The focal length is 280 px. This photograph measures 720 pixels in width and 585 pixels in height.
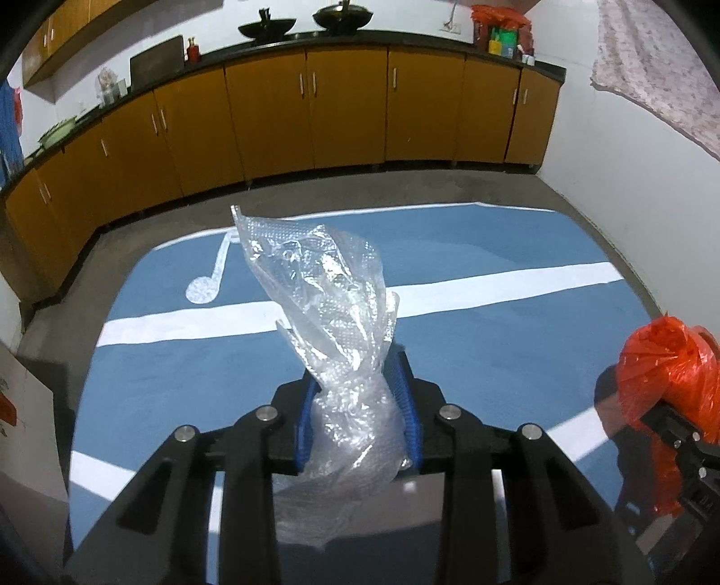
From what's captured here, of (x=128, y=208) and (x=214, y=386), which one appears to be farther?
(x=128, y=208)

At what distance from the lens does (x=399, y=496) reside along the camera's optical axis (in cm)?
11.1

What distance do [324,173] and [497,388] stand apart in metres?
1.487

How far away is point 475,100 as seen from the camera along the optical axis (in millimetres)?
1125

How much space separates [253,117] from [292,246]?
52.21 inches

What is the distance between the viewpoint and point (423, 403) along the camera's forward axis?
82mm

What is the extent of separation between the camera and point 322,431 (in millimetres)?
82

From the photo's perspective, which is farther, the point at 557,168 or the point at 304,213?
the point at 557,168

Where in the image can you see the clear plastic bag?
[323,306]

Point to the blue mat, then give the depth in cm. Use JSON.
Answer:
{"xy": [518, 324], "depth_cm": 17.7}

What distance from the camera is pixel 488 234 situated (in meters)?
0.245

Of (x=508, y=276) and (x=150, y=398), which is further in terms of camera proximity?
(x=508, y=276)

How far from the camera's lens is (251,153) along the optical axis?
1184mm

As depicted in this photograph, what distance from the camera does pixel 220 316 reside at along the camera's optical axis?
186 millimetres

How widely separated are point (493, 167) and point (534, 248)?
170.0cm

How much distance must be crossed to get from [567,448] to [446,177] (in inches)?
60.87

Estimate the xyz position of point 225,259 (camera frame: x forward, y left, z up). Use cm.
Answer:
(22.7, 12.1, 3.1)

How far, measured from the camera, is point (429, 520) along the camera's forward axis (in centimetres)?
10.0

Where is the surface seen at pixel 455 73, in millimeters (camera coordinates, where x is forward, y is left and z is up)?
(1002, -485, 1113)
